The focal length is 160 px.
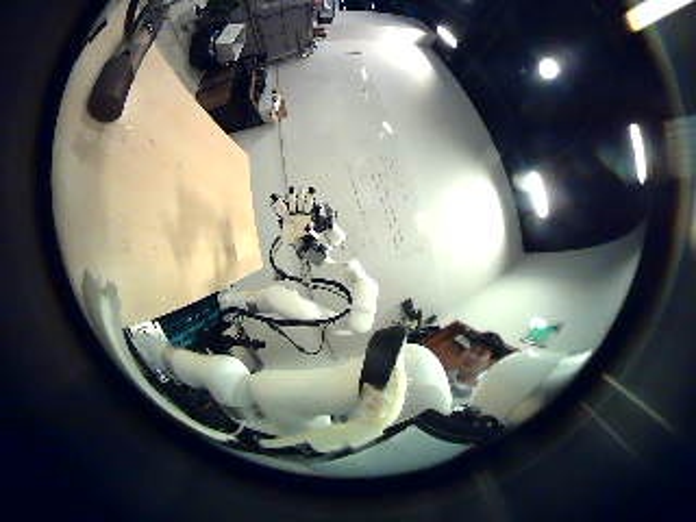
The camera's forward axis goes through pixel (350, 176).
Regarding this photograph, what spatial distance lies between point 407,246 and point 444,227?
460 millimetres

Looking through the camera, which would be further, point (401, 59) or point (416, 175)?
point (401, 59)

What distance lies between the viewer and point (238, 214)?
30.01 inches

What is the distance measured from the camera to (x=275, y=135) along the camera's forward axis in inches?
64.72

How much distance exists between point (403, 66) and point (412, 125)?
1.208 m

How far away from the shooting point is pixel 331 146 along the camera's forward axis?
1.654 metres

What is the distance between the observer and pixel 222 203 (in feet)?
2.103

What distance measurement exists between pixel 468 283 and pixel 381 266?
1.076 m

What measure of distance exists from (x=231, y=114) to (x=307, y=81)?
3.483ft

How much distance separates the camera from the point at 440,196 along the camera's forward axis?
1593mm

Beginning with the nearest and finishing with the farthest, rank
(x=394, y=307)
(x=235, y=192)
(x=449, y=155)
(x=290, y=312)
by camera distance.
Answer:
(x=290, y=312) → (x=235, y=192) → (x=394, y=307) → (x=449, y=155)

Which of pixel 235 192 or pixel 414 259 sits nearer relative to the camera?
pixel 235 192

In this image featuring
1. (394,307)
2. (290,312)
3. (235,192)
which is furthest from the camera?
(394,307)

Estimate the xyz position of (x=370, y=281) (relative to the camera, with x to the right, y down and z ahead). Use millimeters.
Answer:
(76, 389, 543)

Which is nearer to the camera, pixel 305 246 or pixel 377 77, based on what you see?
pixel 305 246

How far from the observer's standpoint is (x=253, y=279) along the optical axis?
117.1 centimetres

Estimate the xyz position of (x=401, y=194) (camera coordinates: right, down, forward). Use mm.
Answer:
(496, 177, 1560)

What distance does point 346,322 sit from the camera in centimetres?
41.0

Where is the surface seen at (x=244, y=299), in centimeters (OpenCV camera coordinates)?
(-40.0, 46.4, 45.6)

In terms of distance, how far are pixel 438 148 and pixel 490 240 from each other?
1.283 metres

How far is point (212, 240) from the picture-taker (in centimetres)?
49.2

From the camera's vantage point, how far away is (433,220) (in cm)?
150.7

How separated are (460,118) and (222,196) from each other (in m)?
2.728
